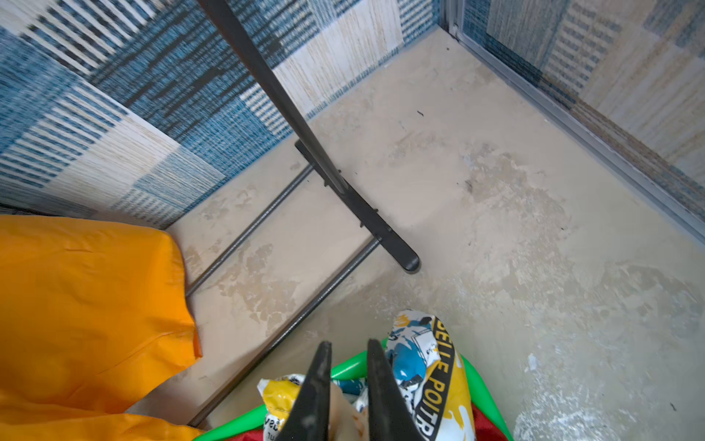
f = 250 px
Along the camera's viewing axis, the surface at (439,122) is 16.3 in out.
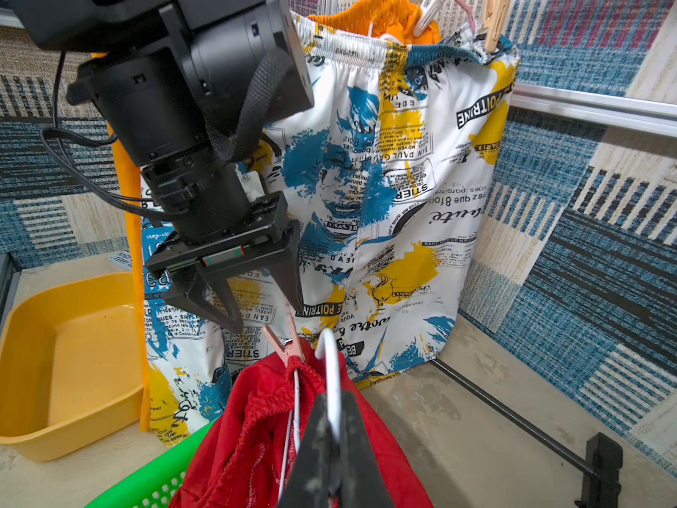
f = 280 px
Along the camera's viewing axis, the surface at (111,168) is 23.9 in out.
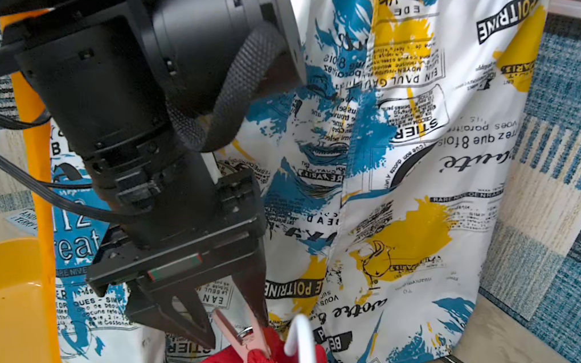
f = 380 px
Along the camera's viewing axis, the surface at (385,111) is 14.4 in out.
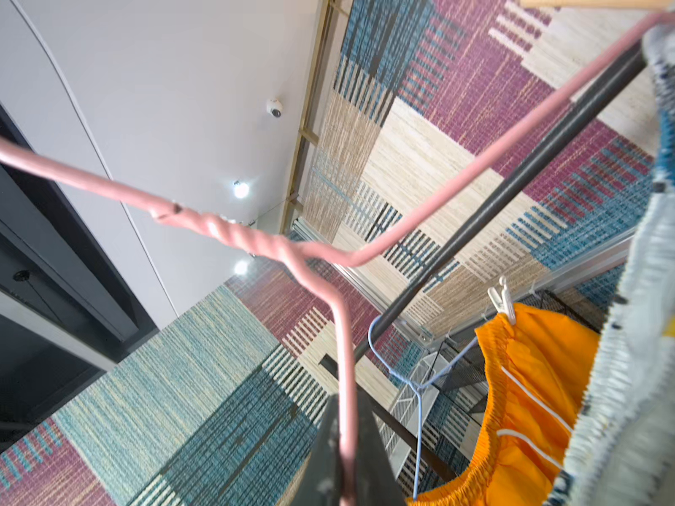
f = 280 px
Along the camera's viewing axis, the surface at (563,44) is 13.6 in out.
